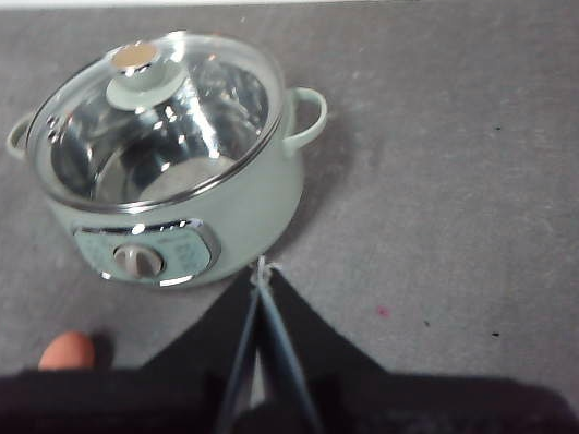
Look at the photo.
If you cropped rows off the bottom of the photo one at a time, which of the lid near (109,122) or the egg near (71,351) would disappear first?
Options: the lid | the egg
Answer: the egg
If you stood in front of the camera looking at it, would the lid near (109,122) be on your right?
Options: no | yes
Answer: yes
Is the right half of the image free of the egg near (71,351)?
Options: yes | no
Answer: yes
